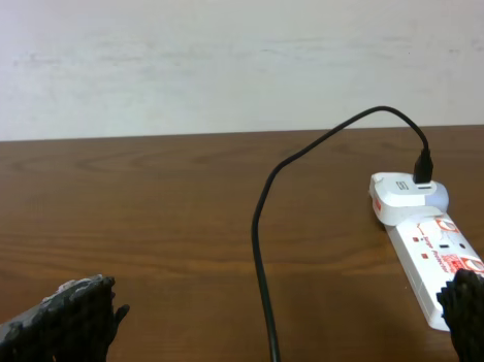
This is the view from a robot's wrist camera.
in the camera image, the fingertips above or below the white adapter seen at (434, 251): below
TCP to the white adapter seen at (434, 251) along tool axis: 17.5 centimetres
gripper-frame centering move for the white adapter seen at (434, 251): right: 14.4 centimetres, down: 10.7 centimetres
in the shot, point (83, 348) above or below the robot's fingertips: below
